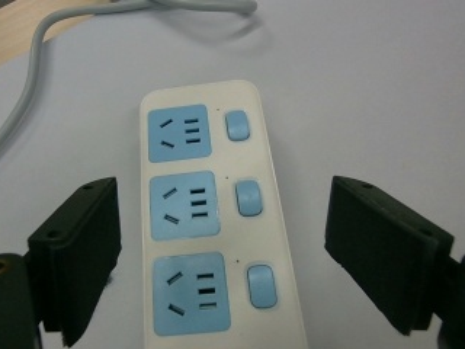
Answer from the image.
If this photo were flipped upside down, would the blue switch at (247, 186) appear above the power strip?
no
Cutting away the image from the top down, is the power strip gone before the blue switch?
no
